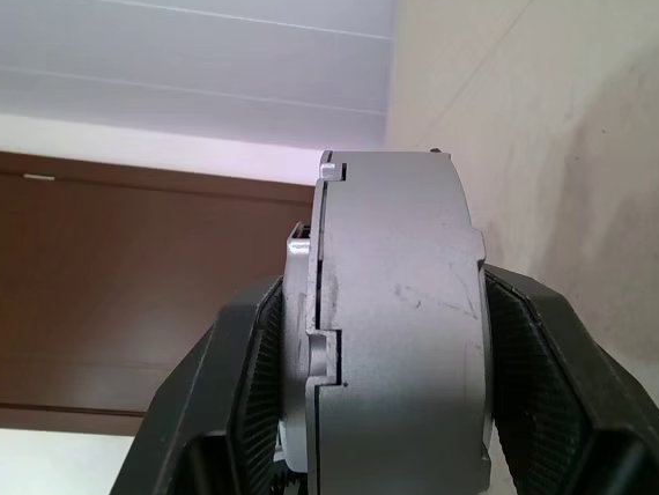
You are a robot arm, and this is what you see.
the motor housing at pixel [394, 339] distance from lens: 7.5 cm
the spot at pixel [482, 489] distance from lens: 7.5 cm
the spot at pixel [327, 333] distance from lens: 7.5 cm
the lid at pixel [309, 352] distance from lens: 7.6 cm
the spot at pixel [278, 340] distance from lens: 8.4 cm
